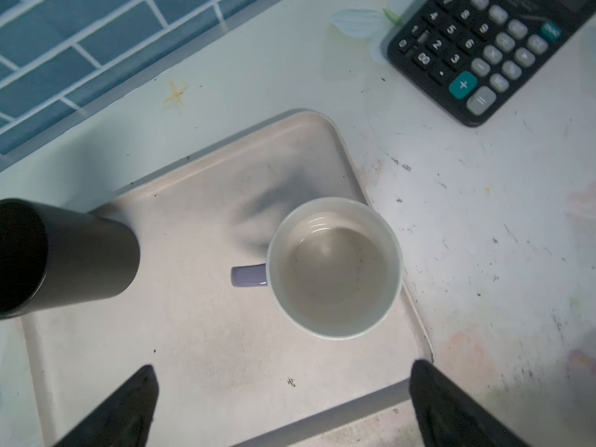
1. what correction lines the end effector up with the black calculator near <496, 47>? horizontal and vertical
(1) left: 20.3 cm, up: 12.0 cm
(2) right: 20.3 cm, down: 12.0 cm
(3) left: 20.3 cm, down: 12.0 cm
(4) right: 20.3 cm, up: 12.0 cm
(4)
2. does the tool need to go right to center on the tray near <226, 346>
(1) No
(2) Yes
(1)
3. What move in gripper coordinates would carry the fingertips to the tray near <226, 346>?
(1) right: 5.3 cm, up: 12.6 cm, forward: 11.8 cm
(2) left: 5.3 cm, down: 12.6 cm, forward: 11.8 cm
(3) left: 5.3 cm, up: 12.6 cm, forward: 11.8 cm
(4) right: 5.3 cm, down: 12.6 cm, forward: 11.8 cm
(2)
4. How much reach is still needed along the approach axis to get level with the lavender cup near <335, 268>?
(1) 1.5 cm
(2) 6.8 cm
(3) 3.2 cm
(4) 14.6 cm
(4)
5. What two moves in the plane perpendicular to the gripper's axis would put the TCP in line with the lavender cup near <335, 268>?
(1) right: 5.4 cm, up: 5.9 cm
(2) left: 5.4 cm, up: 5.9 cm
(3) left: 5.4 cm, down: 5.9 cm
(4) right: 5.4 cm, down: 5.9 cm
(4)
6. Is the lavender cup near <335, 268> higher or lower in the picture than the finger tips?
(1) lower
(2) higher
(2)
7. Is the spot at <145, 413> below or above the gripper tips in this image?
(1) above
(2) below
(2)
